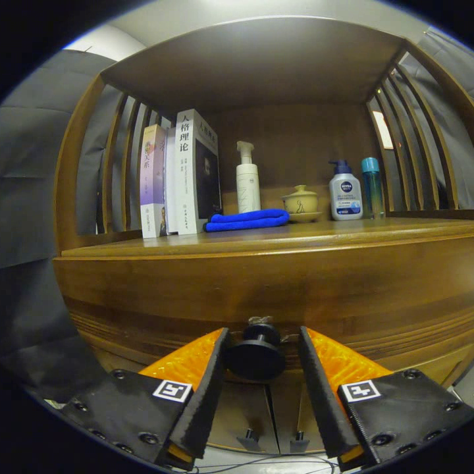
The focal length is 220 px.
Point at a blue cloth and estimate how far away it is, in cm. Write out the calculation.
Pixel: (268, 218)
Edges: (206, 223), (288, 216)
Size in the image = sqrt((288 - 206)^2 + (223 - 216)^2) = 82 px
Real size ≈ 13.3 cm
Depth = focal length * real size / size in the image = 220 * 13.3 / 82 = 35.7 cm
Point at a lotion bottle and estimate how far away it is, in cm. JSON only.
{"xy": [344, 185], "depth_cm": 38.3}
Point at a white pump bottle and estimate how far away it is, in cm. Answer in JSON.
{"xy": [247, 170], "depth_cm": 38.8}
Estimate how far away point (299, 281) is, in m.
0.150
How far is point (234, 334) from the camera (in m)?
0.160
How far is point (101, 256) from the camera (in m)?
0.173
